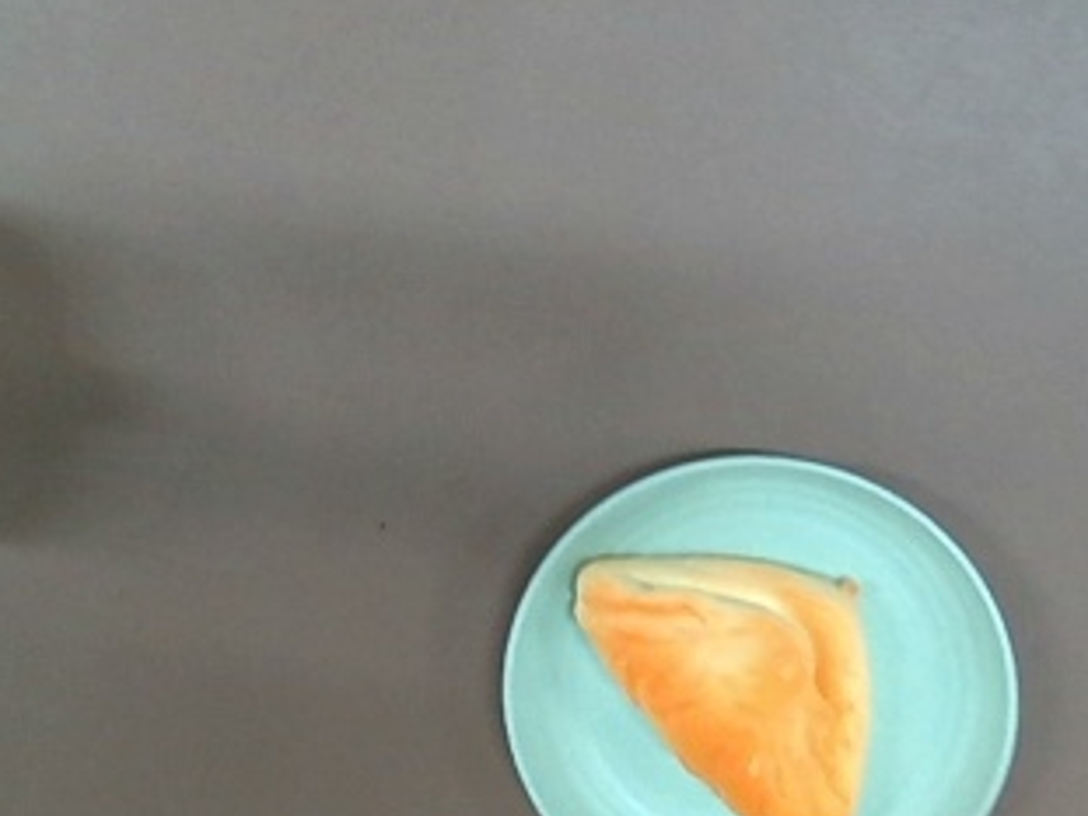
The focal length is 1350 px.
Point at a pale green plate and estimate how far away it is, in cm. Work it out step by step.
Pixel: (627, 810)
Opposite edges: (505, 696), (1016, 696)
Apparent size = 1016 − 505 = 511 px
Real size ≈ 20.1 cm
Distance from the camera = focal length × real size / apparent size = 1350 × 20.1 / 511 = 53.1 cm
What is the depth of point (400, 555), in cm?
54.8
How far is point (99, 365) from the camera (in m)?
0.543
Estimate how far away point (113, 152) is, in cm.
52.4
